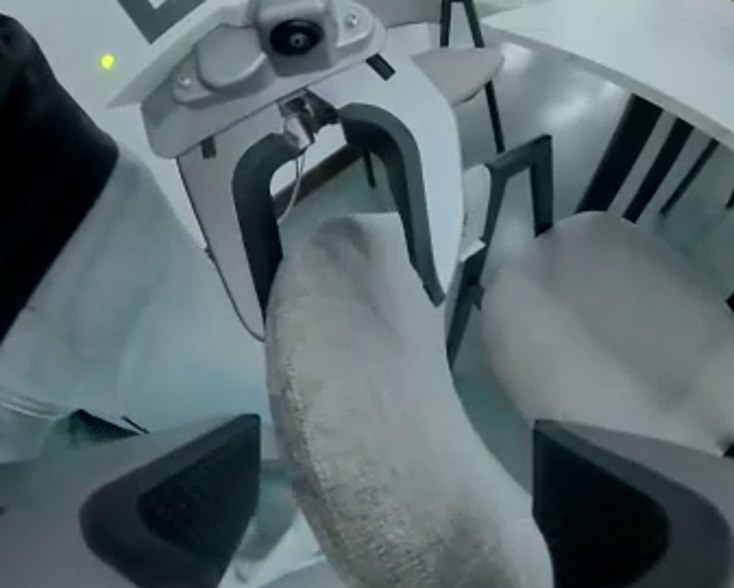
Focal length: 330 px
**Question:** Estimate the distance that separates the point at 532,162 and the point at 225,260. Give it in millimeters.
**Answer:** 452 mm

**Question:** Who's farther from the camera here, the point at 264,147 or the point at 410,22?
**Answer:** the point at 410,22

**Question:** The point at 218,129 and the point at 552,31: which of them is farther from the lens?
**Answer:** the point at 552,31

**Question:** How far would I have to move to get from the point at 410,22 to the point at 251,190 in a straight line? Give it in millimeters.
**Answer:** 1373 mm

